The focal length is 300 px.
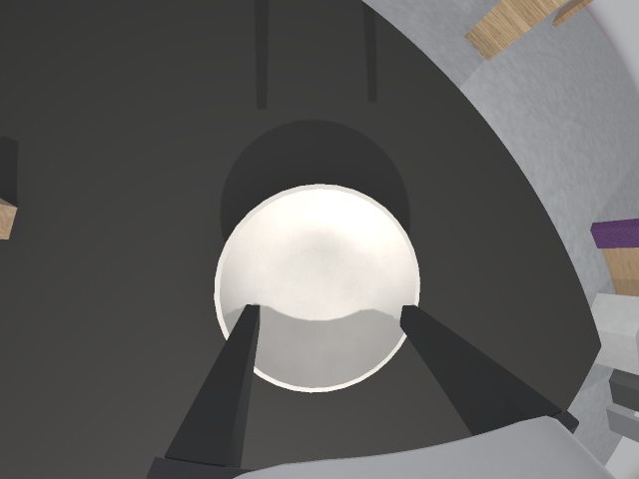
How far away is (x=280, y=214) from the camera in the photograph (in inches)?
6.88

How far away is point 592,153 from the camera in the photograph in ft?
4.894

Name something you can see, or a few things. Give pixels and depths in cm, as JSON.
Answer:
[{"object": "bowl", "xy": [319, 285], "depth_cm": 18.9}]

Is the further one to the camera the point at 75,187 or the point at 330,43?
the point at 330,43

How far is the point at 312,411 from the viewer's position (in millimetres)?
189

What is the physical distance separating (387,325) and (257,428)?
0.378 feet

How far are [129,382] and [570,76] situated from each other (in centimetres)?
278.0

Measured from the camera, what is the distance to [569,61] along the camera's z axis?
1.533 metres

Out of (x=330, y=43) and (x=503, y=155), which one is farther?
(x=503, y=155)

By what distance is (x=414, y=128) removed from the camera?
214 millimetres

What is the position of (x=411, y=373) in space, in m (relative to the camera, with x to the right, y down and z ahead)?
(0.071, 0.100, 0.206)

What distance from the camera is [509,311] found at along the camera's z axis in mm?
230

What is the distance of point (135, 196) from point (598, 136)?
2.764m

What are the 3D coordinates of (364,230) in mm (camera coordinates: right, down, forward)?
(29, -6, 190)

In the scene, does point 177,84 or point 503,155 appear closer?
point 177,84

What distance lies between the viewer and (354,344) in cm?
18.8

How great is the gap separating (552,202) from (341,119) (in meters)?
1.705

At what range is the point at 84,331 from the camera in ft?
0.514
